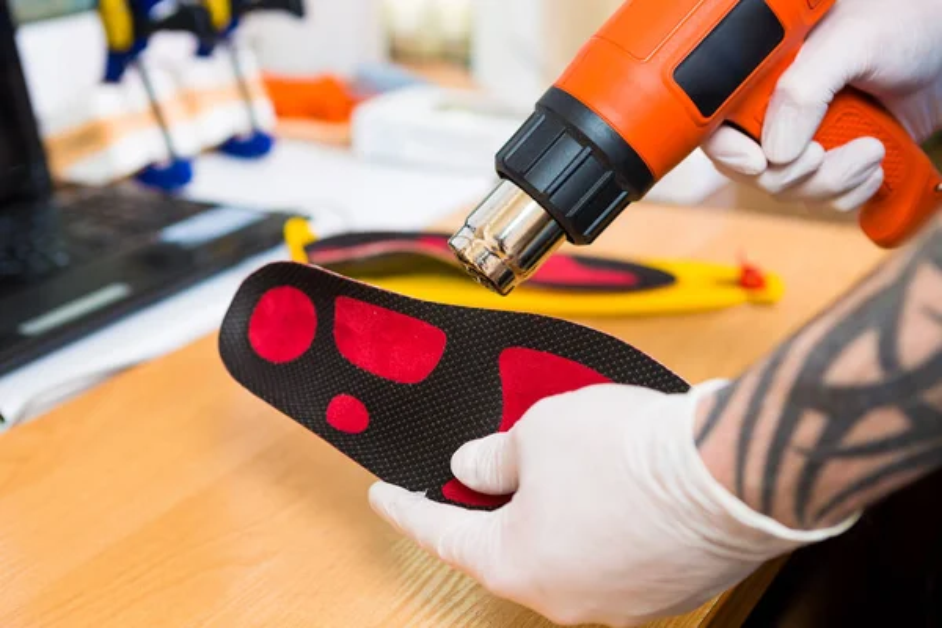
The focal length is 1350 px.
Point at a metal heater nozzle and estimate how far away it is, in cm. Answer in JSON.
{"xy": [506, 239], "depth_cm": 59.2}
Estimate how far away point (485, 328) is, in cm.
59.8
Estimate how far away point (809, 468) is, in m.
0.445
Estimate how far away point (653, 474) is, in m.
0.478
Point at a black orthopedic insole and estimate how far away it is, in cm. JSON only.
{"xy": [408, 369], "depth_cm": 60.6}
